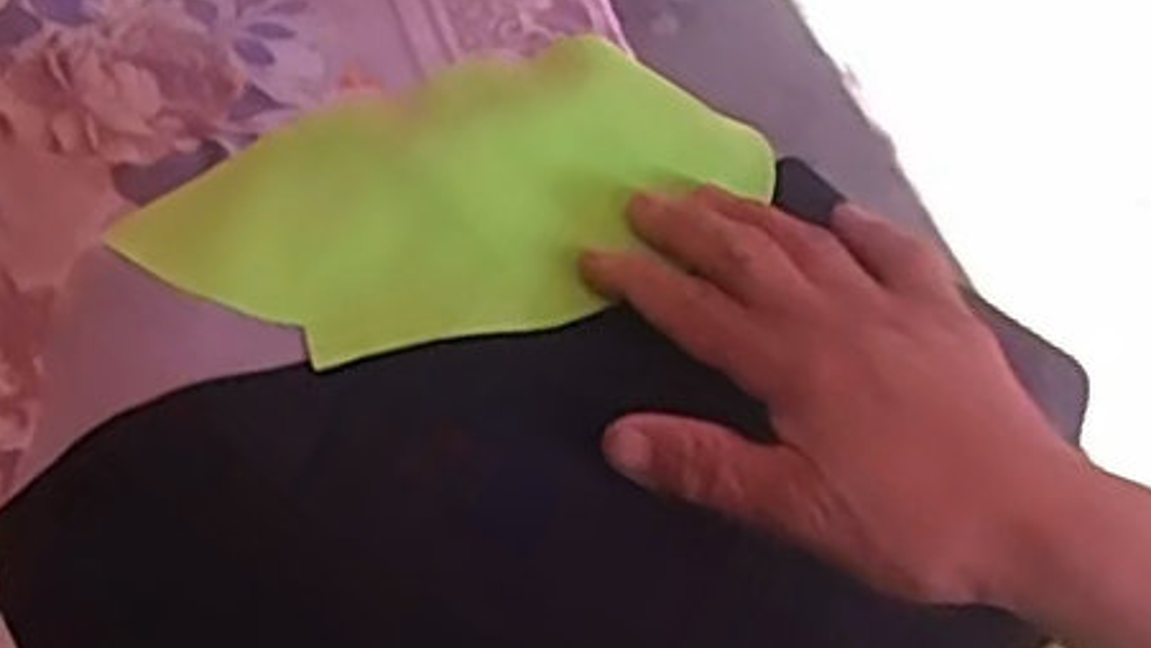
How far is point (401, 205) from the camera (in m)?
0.446
